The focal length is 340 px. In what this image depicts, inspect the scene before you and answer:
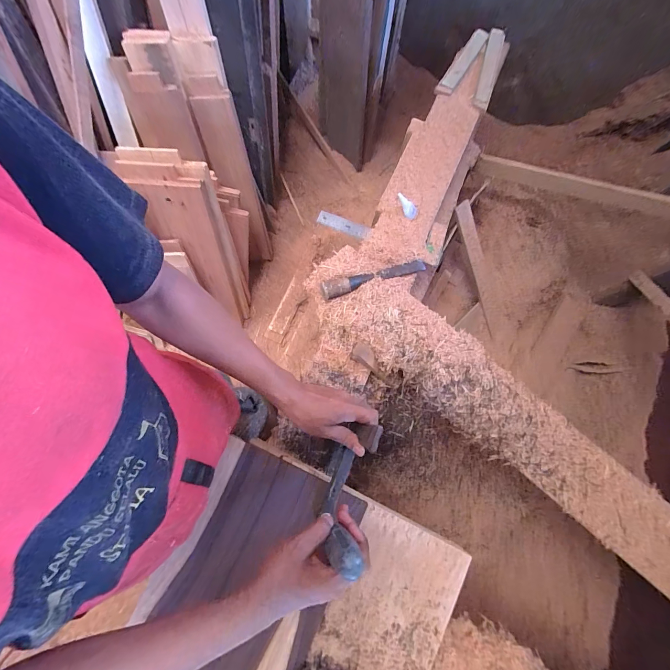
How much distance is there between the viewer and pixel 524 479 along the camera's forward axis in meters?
1.309

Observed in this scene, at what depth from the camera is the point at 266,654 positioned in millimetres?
501

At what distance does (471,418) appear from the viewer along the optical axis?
0.693 meters

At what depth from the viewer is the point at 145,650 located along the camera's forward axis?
310 mm

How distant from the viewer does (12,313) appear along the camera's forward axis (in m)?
0.172

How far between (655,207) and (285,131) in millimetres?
1544

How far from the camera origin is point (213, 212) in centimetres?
104.9

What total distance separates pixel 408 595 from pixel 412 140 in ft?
3.565

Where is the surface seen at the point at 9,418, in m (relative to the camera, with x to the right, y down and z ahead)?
(-0.161, 0.041, 0.166)

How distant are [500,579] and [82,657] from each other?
1477 millimetres

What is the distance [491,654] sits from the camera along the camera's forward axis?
0.560m

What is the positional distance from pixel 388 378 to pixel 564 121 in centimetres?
205.7

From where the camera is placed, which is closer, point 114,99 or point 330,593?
point 330,593

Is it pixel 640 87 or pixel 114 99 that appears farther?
pixel 640 87

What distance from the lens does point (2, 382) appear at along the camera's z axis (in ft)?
0.536

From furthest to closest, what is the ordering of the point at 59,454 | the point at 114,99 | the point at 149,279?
the point at 114,99 → the point at 149,279 → the point at 59,454

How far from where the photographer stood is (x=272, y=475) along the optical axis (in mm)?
568

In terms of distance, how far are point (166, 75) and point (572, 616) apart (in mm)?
2168

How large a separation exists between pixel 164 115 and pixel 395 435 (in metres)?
1.142

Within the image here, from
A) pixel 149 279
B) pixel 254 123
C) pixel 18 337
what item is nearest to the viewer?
pixel 18 337

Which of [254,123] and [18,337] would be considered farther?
[254,123]

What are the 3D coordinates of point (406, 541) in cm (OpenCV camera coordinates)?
(11.6, 33.9, 55.0)

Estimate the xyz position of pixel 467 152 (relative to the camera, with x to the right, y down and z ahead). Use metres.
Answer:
(0.400, -0.549, 1.008)
